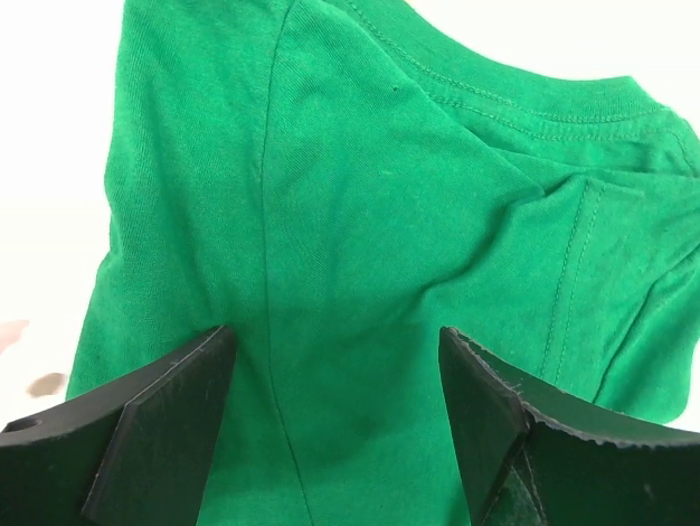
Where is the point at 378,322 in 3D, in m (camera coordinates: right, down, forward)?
(0.010, 0.022, 0.159)

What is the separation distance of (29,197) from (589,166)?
0.673 feet

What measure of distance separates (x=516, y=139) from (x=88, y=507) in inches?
6.70

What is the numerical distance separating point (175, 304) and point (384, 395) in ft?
0.26

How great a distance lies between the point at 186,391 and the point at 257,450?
58 millimetres

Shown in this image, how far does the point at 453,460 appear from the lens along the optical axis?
0.17 metres

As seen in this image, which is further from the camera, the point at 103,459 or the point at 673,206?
the point at 673,206

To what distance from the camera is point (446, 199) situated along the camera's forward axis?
0.16 metres

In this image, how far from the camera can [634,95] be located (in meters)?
0.18

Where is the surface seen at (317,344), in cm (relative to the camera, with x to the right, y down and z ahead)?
(-1.2, 2.9, 15.5)

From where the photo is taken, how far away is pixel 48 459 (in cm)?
6.0

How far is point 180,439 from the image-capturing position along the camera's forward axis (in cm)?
10.4

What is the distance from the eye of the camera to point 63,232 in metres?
0.14

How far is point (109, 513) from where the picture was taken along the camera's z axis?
0.07 metres

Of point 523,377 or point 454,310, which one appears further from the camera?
point 454,310

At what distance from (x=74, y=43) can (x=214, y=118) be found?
49 millimetres

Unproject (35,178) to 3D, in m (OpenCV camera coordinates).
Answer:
(-0.099, -0.027, 0.138)

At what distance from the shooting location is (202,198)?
0.14m

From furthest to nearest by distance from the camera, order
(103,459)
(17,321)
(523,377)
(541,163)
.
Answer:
(541,163) → (17,321) → (523,377) → (103,459)

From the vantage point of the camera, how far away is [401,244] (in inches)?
6.24

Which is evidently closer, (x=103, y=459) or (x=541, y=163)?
(x=103, y=459)

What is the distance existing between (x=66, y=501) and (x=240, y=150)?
0.11m

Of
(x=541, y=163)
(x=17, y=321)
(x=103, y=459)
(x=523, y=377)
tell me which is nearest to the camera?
(x=103, y=459)
